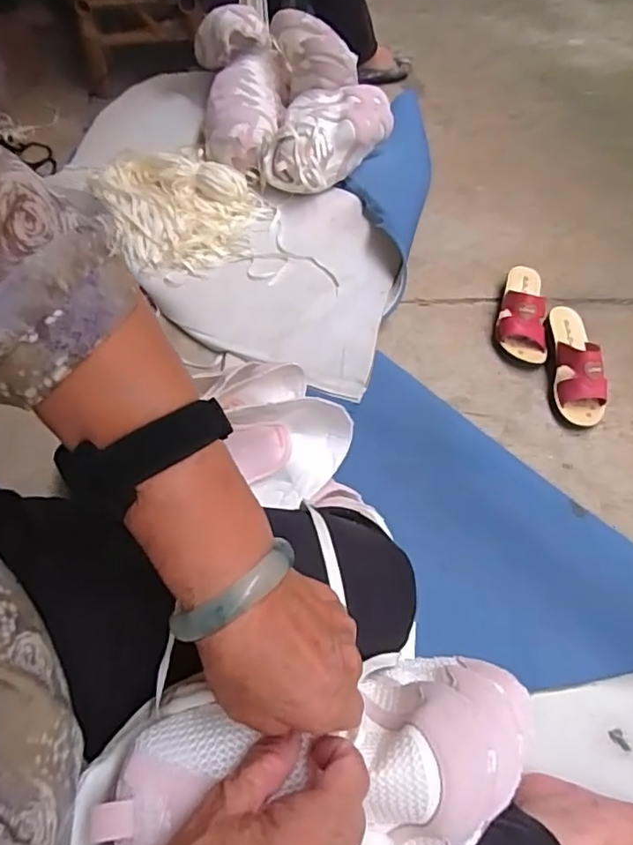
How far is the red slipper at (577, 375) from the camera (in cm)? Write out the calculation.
Opposite edges: (574, 309), (579, 429)
Real size across the view ~ 20.3 cm
Size in pixels = sqrt((579 - 574)**2 + (429 - 309)**2) = 120 px
Focal length ~ 580 px
Depth = focal length * real size / size in pixels = 580 * 20.3 / 120 = 98.1 cm
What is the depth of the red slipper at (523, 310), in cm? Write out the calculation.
Opposite edges: (519, 265), (521, 366)
Real size across the view ~ 18.2 cm
Size in pixels = sqrt((521 - 519)**2 + (366 - 265)**2) = 101 px
Depth = focal length * real size / size in pixels = 580 * 18.2 / 101 = 104.5 cm
